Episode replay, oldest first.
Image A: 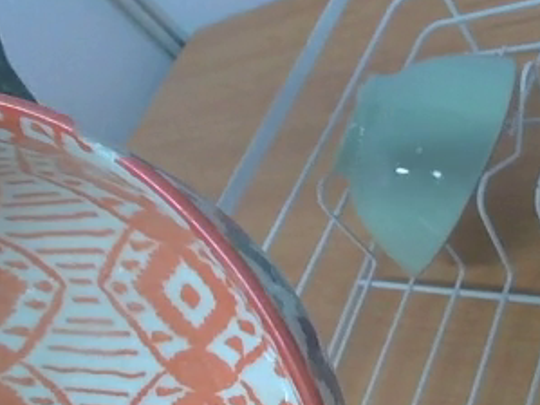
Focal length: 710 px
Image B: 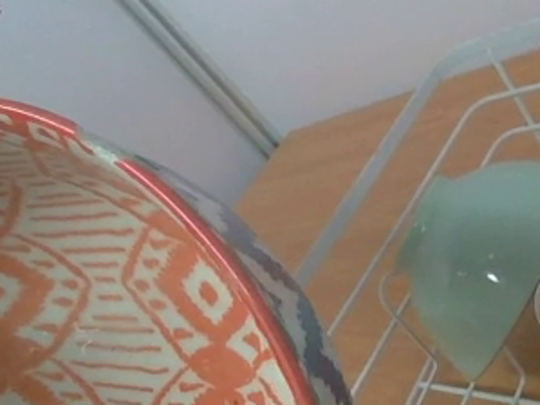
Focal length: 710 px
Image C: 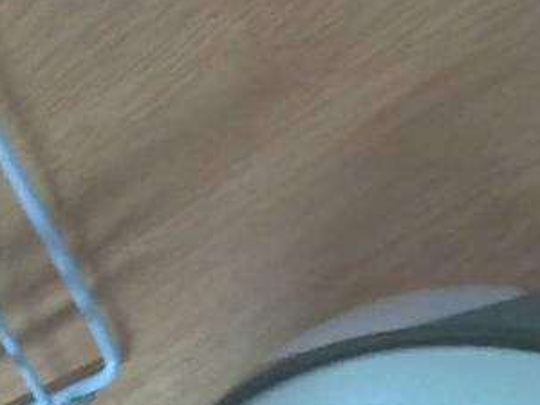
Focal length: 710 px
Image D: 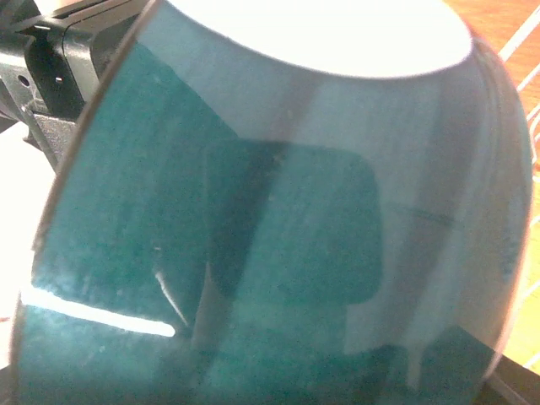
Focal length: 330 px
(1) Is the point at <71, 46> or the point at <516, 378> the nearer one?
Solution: The point at <516, 378>.
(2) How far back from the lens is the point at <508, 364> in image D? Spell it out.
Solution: Six centimetres.
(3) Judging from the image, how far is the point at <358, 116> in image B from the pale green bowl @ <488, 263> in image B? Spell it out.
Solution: Fifty-three centimetres.
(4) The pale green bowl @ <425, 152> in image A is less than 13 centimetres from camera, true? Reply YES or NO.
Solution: NO.
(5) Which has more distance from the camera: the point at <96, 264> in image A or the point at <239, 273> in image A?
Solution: The point at <96, 264> in image A.
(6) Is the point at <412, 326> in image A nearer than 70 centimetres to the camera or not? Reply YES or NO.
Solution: YES.
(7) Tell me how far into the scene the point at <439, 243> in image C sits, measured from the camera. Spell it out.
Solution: Fifteen centimetres.
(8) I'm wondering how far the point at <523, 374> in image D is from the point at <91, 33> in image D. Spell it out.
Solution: Twelve centimetres.
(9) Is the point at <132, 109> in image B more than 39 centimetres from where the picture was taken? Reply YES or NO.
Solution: YES.
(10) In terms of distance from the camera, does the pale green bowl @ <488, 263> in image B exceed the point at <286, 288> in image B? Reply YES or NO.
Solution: YES.
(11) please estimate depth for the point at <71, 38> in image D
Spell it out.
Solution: Eight centimetres.
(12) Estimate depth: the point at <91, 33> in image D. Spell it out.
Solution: Eight centimetres.
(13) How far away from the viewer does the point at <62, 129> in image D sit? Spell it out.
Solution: Ten centimetres.
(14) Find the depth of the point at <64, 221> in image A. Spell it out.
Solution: Thirteen centimetres.
